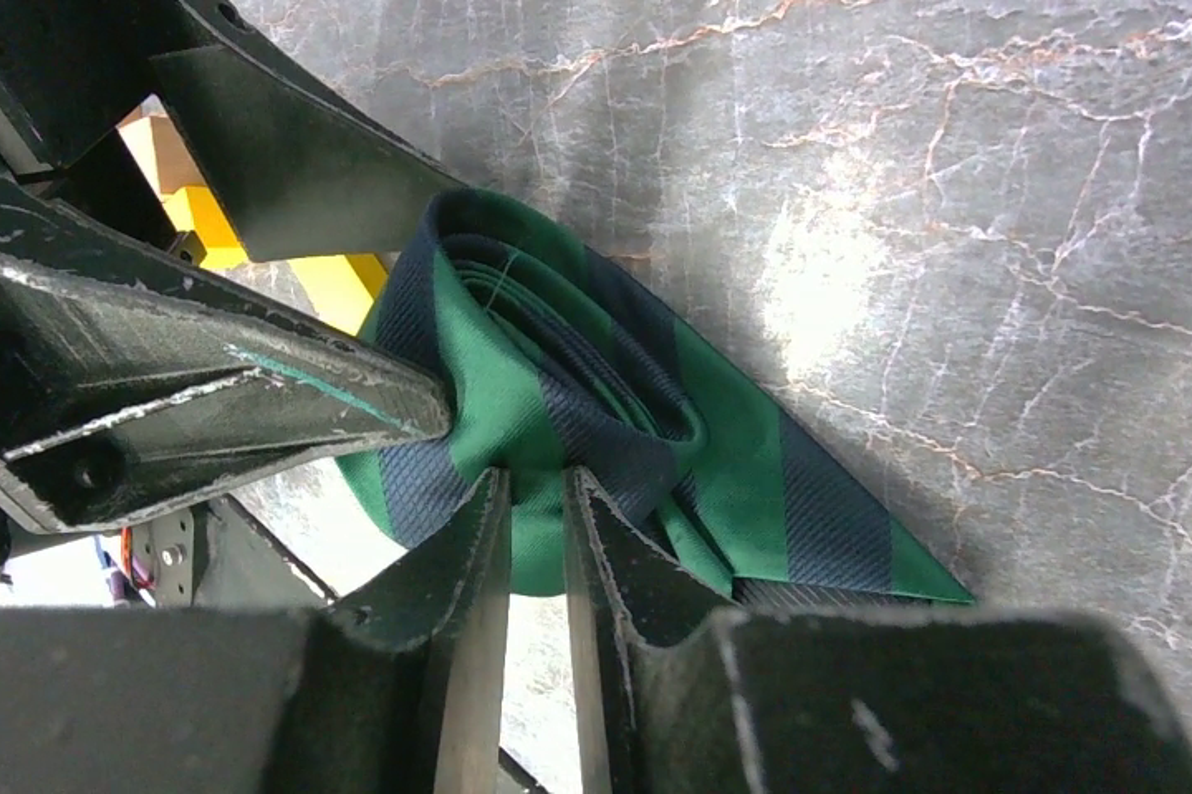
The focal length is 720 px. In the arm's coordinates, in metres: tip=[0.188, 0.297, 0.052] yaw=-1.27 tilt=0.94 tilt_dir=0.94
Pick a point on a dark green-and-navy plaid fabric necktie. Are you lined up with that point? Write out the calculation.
Dark green-and-navy plaid fabric necktie: pixel (590, 384)
Going straight down, the gripper lands at: (536, 479)
Error right in the picture ≈ 0.006 m
Error up in the picture ≈ 0.020 m
Picture right, in the arm's axes = (cos(yaw), sin(yaw)) = (cos(-1.27), sin(-1.27)) = (0.296, -0.955)
Picture up, in the arm's axes = (-sin(yaw), cos(yaw)) = (0.955, 0.296)
Move = error right × picture right + error up × picture up = 0.006 × (0.296, -0.955) + 0.020 × (0.955, 0.296) = (0.021, 0.000) m
Goal = tip + move = (0.188, 0.297) + (0.021, 0.000) = (0.209, 0.297) m
Length of the move = √(0.021² + 0.000²) = 0.021 m
Lined up (within 0.02 m)? 0.021 ≥ 0.02, so no
